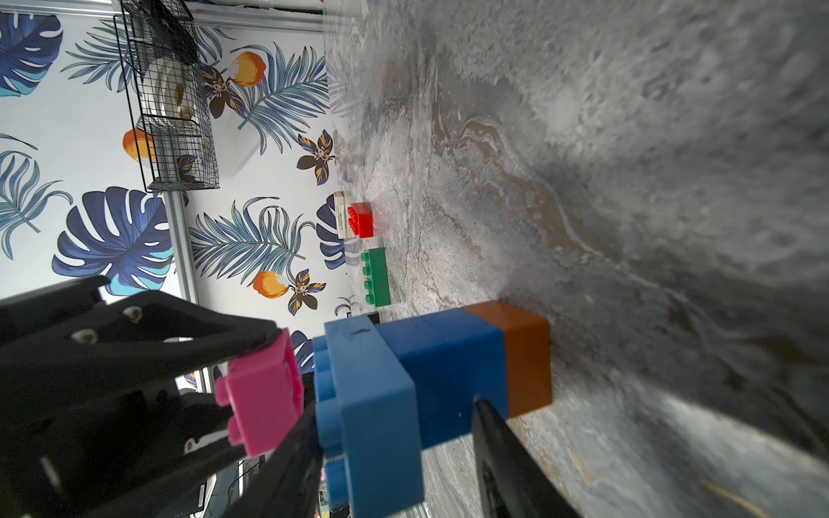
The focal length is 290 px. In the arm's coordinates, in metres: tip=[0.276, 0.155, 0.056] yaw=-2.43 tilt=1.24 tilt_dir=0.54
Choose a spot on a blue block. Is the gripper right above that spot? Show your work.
Blue block: pixel (367, 416)
Going straight down, the gripper lands at: (540, 379)
Offset right in the picture ~ 0.019 m (measured parallel to the ground, though from here the point appears left of the landing spot)
Offset up in the picture ~ 0.024 m (measured parallel to the ground, though from here the point appears below the landing spot)
Picture right, in the arm's axes = (cos(yaw), sin(yaw)) = (cos(-2.43), sin(-2.43)) = (-0.757, -0.653)
Picture up, in the arm's axes = (-sin(yaw), cos(yaw)) = (0.653, -0.757)
Move = offset right * picture right + offset up * picture up = 0.019 * (-0.757, -0.653) + 0.024 * (0.653, -0.757) = (0.001, -0.031) m
Goal = tip + move = (0.276, 0.155) + (0.001, -0.031) = (0.277, 0.124) m
Length of the move = sqrt(0.001**2 + (-0.031)**2) = 0.031 m
Lined up (within 0.02 m)? 0.031 >= 0.02, so no
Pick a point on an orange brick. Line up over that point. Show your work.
Orange brick: pixel (525, 328)
Going straight down, the gripper lands at: (540, 379)
Offset right in the picture ~ 0.002 m
Offset up in the picture ~ 0.025 m
Picture right, in the arm's axes = (cos(yaw), sin(yaw)) = (cos(-2.43), sin(-2.43)) = (-0.757, -0.653)
Picture up, in the arm's axes = (-sin(yaw), cos(yaw)) = (0.653, -0.757)
Move = offset right * picture right + offset up * picture up = 0.002 * (-0.757, -0.653) + 0.025 * (0.653, -0.757) = (0.015, -0.020) m
Goal = tip + move = (0.276, 0.155) + (0.015, -0.020) = (0.291, 0.135) m
Length of the move = sqrt(0.015**2 + (-0.020)**2) = 0.025 m
Lined up before moving (within 0.02 m)? 0.025 >= 0.02, so no
